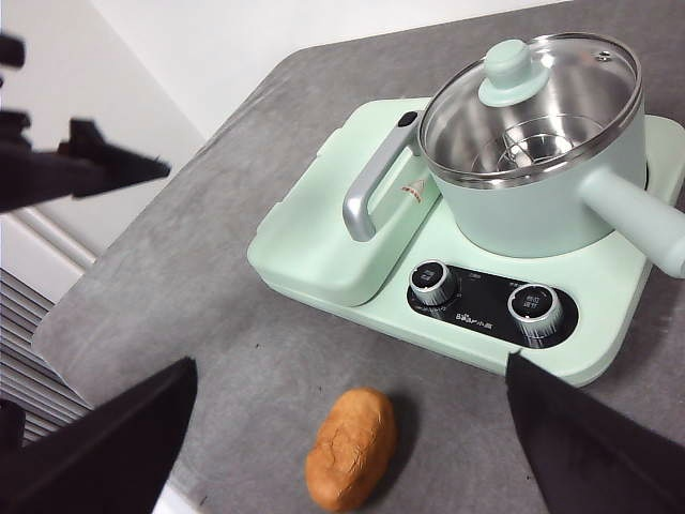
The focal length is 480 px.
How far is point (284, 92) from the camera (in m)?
0.97
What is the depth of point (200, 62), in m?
1.33
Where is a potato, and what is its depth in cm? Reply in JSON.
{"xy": [350, 454], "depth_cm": 35.6}
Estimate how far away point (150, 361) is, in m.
0.61
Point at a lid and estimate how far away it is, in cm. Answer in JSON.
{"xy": [536, 107], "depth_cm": 36.4}
